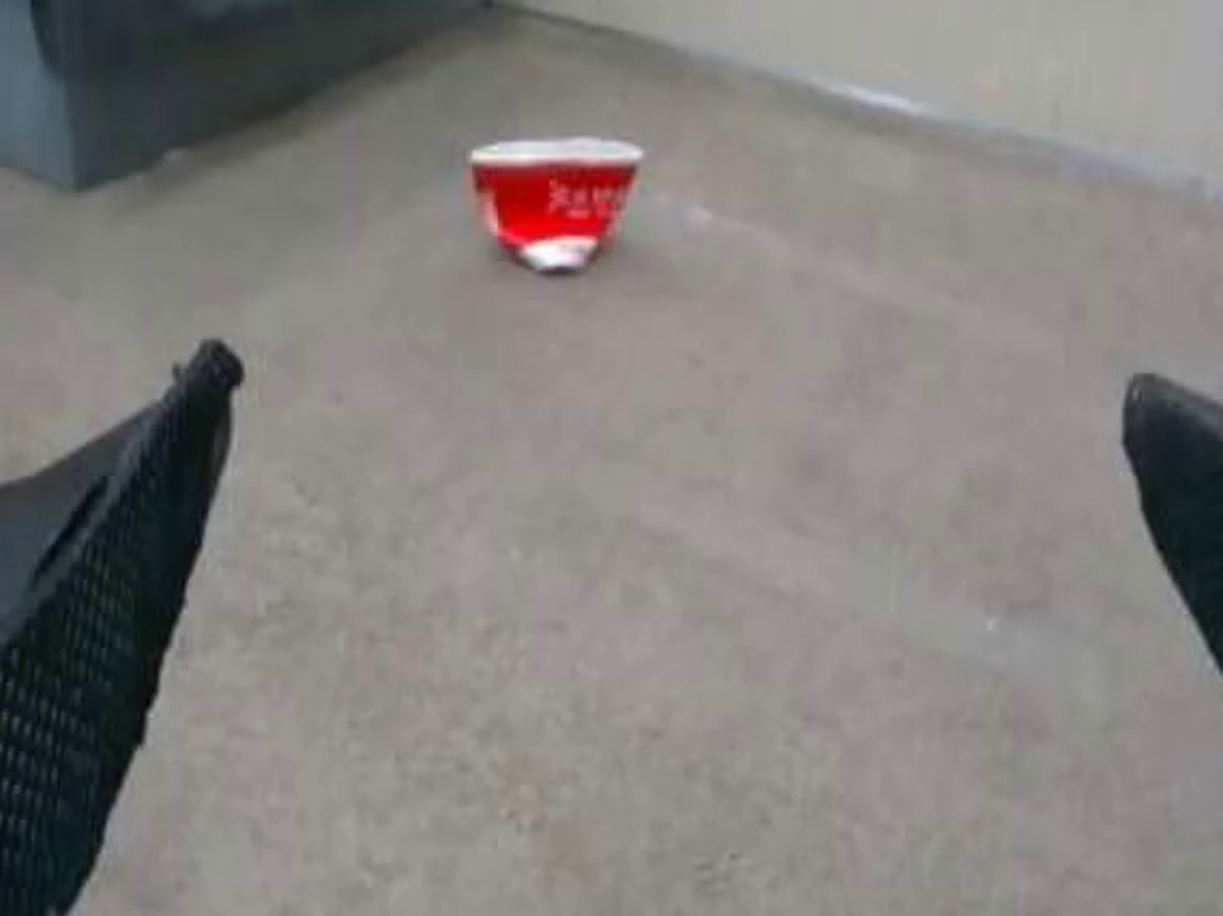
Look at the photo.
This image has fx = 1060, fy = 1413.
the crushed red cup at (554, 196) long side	13.2 centimetres
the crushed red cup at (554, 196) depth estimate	95.4 centimetres
